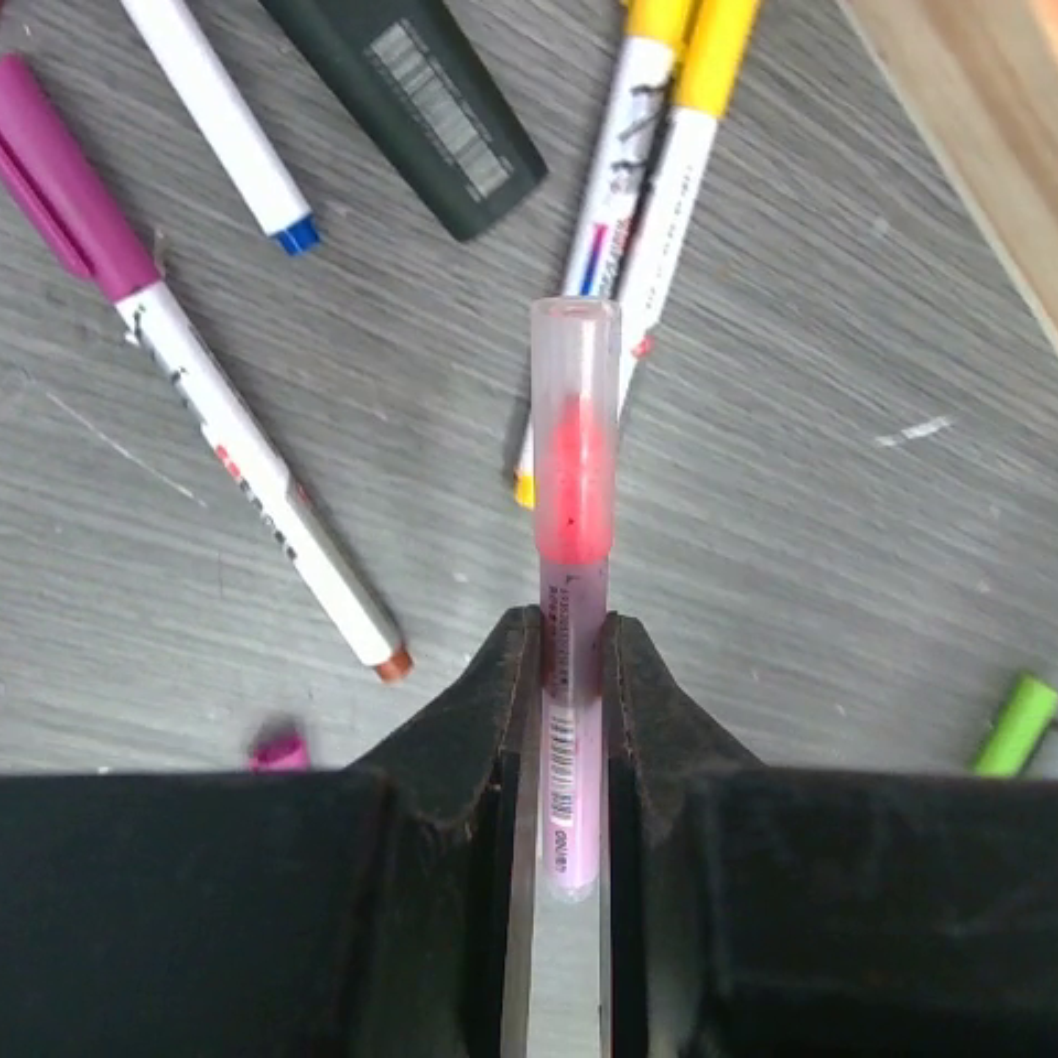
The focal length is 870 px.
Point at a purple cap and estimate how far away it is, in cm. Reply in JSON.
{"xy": [5, 111], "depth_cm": 14.3}
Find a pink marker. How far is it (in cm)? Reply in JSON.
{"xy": [571, 329], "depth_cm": 11.3}
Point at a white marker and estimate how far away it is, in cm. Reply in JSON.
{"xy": [166, 42], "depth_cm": 14.8}
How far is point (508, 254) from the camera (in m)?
0.185
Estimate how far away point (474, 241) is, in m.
0.182
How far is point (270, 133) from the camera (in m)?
0.164
